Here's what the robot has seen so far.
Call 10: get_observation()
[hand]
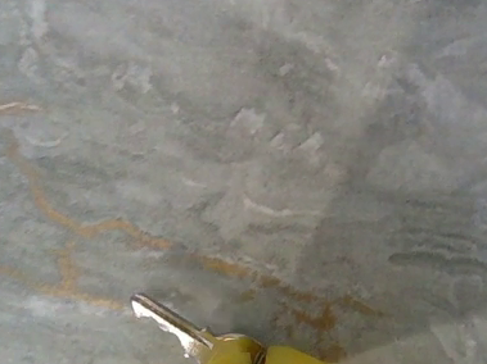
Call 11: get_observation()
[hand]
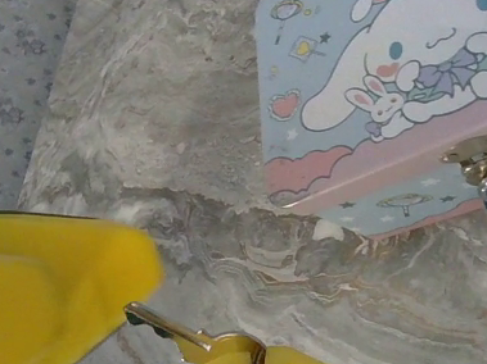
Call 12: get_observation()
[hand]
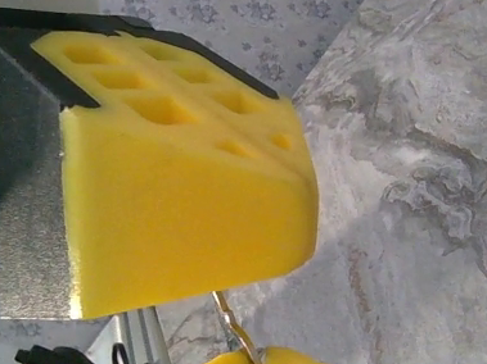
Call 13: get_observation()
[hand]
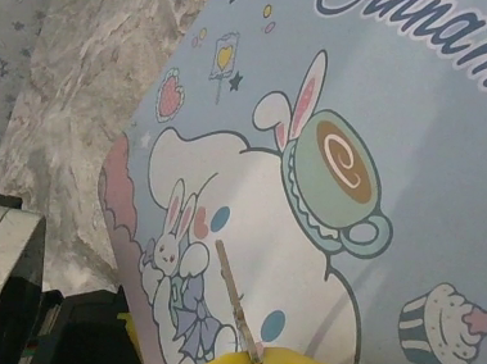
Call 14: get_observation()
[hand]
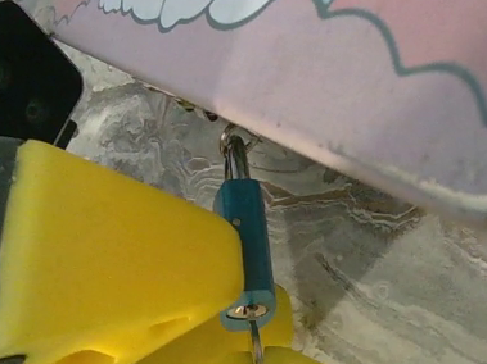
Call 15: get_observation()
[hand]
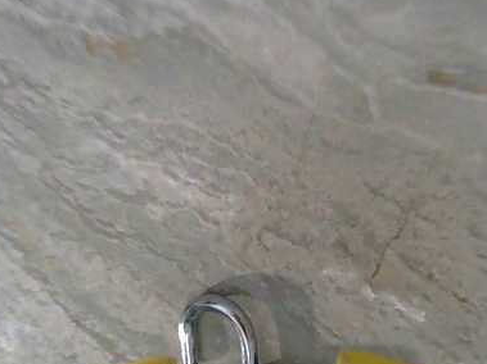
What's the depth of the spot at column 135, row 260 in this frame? Approximately 12.6 cm.
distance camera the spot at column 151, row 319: Approximately 13.1 cm.
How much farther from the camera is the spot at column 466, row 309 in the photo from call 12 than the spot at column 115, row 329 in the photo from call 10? 19.4 cm.
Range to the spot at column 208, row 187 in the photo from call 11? Approximately 37.5 cm.
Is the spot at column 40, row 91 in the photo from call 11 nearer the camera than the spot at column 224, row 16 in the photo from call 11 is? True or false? False.
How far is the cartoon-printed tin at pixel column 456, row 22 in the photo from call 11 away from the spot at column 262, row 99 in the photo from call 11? Approximately 9.4 cm.
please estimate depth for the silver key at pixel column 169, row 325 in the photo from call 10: Approximately 9.9 cm.
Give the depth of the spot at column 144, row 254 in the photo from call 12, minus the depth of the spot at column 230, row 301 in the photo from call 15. -4.9 cm.
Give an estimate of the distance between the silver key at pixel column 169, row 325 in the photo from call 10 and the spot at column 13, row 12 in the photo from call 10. Approximately 6.5 cm.
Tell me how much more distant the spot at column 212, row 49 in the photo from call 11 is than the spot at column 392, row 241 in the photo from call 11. Approximately 17.8 cm.
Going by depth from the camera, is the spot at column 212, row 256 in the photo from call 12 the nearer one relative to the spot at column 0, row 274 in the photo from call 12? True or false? True.
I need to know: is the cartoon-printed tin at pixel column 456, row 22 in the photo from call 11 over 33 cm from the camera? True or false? False.
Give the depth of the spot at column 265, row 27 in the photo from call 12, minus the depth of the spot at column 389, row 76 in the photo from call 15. 61.6 cm.
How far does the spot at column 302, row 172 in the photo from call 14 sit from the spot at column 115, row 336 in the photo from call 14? Approximately 9.8 cm.
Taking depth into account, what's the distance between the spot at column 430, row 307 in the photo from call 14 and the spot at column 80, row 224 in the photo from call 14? Approximately 8.0 cm.
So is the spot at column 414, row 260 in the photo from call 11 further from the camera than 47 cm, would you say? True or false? False.
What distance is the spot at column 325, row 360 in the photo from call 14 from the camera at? Approximately 13.1 cm.
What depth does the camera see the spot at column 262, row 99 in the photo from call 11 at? Approximately 24.1 cm.
